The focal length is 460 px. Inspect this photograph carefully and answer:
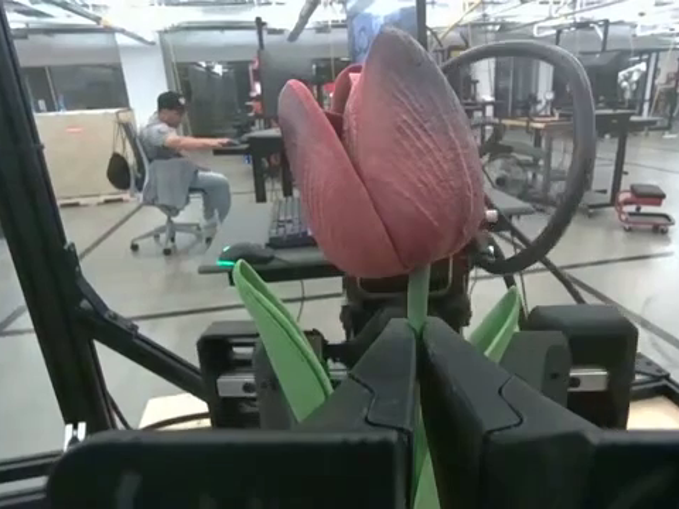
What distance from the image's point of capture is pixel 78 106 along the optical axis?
16.277 ft

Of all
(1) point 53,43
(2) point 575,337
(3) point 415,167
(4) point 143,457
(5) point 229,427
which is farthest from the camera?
(1) point 53,43

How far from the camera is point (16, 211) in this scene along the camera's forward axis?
0.409 metres

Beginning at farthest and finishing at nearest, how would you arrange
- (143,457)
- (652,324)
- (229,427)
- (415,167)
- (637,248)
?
(637,248) → (652,324) → (229,427) → (415,167) → (143,457)

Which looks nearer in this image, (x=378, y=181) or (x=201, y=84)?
(x=378, y=181)

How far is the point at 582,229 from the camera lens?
12.306 ft

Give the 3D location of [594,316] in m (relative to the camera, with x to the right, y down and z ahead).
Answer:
(0.105, 0.025, 0.182)

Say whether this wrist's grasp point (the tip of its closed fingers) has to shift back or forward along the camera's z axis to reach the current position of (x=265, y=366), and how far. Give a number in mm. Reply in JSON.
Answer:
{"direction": "forward", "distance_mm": 80}

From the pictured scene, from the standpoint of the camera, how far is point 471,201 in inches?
3.81

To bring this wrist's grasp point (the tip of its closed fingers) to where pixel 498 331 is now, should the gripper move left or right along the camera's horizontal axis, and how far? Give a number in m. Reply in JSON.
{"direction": "right", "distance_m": 0.025}

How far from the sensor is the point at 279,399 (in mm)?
187

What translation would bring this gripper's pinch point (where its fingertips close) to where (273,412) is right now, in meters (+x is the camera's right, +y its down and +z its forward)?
(-0.045, 0.046, 0.082)

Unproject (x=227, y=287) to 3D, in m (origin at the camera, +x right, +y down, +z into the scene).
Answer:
(-0.769, 0.230, 3.228)

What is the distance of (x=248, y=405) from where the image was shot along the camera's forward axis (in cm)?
21.6

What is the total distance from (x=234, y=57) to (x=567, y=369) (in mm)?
5006

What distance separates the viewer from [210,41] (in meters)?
4.608

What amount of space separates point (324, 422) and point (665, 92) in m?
6.032

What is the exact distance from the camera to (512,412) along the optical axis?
6.1 cm

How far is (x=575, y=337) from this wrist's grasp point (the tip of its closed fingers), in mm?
107

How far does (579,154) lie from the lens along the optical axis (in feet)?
0.473

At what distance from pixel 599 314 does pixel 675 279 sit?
3.329 metres

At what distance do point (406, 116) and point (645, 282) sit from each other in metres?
3.327

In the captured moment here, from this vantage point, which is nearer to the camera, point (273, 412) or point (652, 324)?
point (273, 412)

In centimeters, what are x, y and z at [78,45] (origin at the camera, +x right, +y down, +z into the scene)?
(-261.4, -209.8, 478.0)

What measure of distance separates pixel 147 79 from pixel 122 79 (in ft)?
0.946

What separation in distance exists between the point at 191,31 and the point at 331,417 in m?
5.244

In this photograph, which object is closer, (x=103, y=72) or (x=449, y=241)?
(x=449, y=241)
